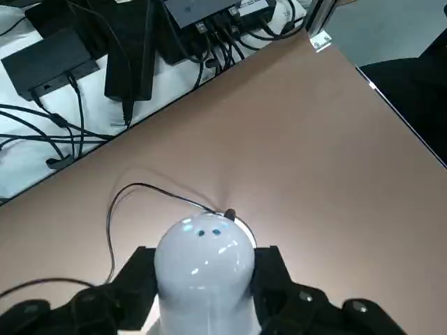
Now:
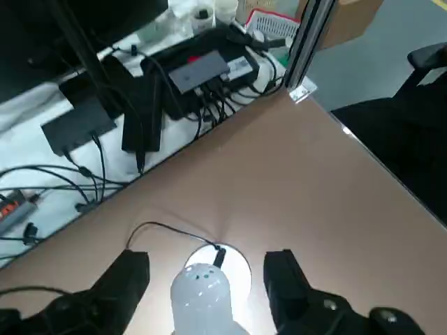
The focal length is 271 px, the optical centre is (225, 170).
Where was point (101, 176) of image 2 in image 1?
[79, 127]
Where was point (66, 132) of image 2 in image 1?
[34, 69]
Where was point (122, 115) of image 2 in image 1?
[105, 54]
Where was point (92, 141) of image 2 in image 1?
[68, 84]
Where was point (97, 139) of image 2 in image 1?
[74, 82]
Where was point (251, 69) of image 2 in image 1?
[266, 5]
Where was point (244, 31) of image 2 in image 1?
out of view
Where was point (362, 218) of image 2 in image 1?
[385, 190]
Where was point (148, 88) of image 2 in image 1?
[139, 20]
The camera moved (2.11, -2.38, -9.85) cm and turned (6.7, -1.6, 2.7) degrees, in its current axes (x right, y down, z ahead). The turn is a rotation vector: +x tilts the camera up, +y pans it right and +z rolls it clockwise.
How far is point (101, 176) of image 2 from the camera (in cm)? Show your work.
In image 1: (79, 127)
Lens distortion: small
With the camera's turn undone = (79, 127) rotated by (-6.7, 1.6, -2.7) degrees = (89, 166)
Shift in x = 89 - 101 = -12 px
Pixels from centre = 89 - 225 = -136 px
Depth = (focal length · move right - pixels from centre · move ahead) / shift = (271 · 2.11 - (-136) · (-9.85)) / (-12) = (571.81 - 1339.6) / (-12) = -767.79 / (-12) = 64.0 cm
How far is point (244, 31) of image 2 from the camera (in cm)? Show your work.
In image 1: out of view, so can't triangulate
Estimated depth ≈ 73.4 cm
